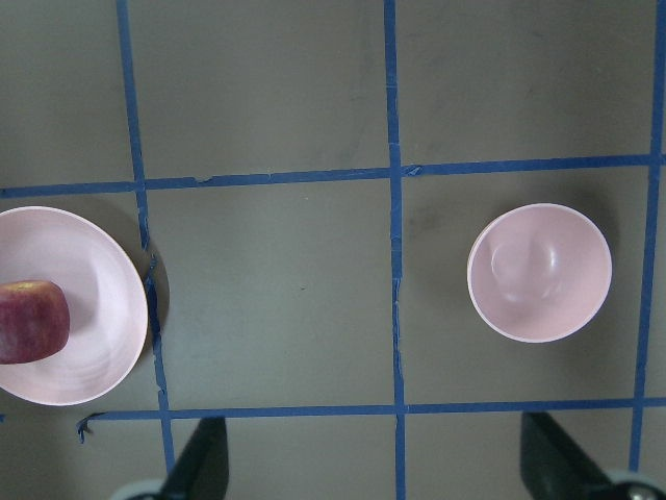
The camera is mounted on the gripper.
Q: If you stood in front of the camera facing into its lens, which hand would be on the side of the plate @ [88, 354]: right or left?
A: right
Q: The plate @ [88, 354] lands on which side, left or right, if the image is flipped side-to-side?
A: right
